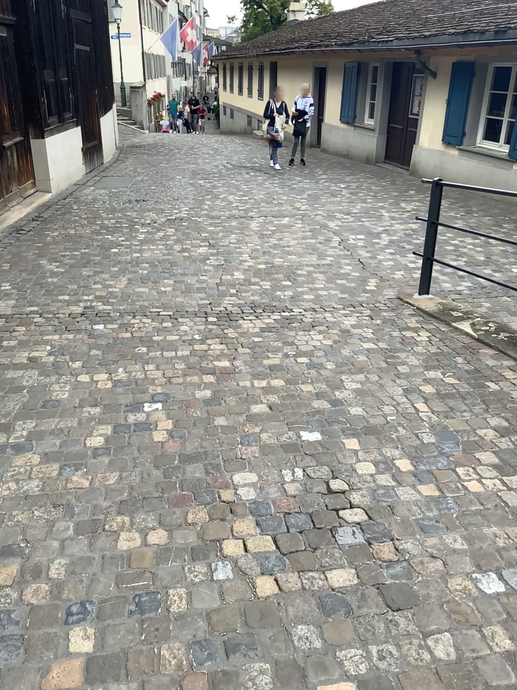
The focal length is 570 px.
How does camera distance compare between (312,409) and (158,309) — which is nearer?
(312,409)

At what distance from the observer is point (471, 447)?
2.67 meters

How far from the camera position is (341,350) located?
3.79m

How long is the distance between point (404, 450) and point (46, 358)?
222 centimetres

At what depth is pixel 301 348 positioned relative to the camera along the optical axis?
3.82 meters

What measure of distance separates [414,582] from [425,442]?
949 millimetres

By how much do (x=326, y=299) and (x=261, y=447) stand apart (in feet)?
7.99

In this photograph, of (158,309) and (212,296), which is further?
(212,296)

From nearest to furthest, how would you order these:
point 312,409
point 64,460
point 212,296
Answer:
1. point 64,460
2. point 312,409
3. point 212,296

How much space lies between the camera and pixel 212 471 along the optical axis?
2.47 meters

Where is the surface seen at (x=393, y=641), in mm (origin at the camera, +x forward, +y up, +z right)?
(1656, -880, 393)

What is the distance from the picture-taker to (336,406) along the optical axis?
305 cm

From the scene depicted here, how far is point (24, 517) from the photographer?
216 cm

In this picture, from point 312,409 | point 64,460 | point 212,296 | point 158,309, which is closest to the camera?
point 64,460

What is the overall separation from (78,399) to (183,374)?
625 mm

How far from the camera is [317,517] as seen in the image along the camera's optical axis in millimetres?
2189

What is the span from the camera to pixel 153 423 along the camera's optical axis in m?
2.86

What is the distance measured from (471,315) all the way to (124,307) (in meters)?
2.75

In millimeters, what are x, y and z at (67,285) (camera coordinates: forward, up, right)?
(4969, 449, -1652)

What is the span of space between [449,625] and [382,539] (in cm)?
40

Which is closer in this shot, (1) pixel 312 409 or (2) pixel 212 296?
(1) pixel 312 409

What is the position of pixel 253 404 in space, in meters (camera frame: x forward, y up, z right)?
(3.07, -0.36, -0.02)

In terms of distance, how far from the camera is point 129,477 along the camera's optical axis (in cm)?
242
